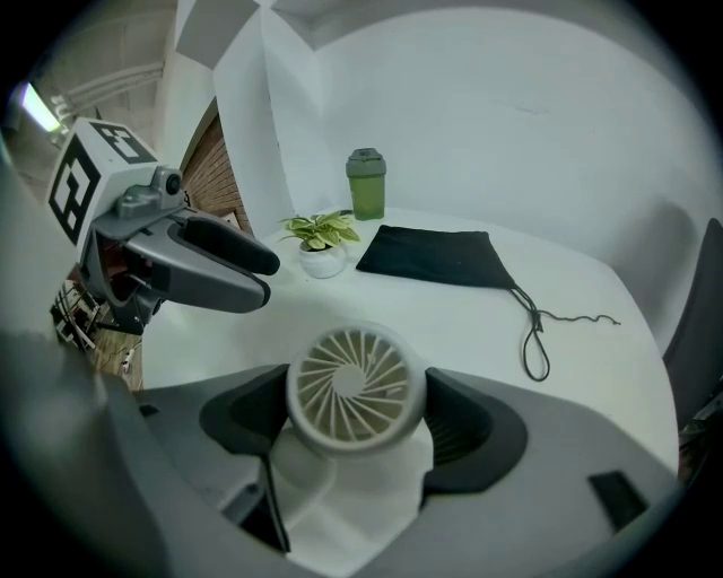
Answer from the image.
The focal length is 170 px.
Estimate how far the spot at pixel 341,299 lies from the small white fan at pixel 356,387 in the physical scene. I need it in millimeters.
Around 126 millimeters.
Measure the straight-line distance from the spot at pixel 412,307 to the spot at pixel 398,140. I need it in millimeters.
Approximately 477 millimeters.
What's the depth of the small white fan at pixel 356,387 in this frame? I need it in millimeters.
Its depth is about 66 millimeters.
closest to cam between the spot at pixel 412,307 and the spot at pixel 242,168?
Should be the spot at pixel 412,307.
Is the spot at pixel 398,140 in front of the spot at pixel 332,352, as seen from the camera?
Nope
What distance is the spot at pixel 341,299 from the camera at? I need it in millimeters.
It's roughly 187 millimeters from the lens.
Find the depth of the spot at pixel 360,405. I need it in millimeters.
Around 60 millimeters.
